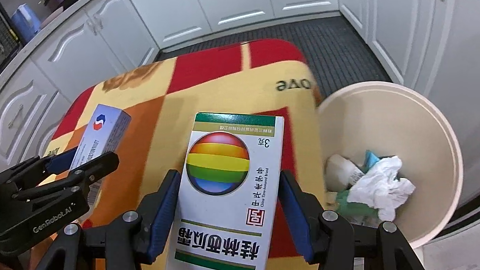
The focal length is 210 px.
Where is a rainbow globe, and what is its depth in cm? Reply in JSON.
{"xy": [216, 163], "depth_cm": 10.5}
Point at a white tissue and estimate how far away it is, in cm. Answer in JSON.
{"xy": [377, 189], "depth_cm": 32.0}
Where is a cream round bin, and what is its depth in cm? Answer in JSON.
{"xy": [385, 118], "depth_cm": 30.9}
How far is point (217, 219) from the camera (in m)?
0.093
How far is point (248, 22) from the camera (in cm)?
135.5
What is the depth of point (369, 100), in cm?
30.2
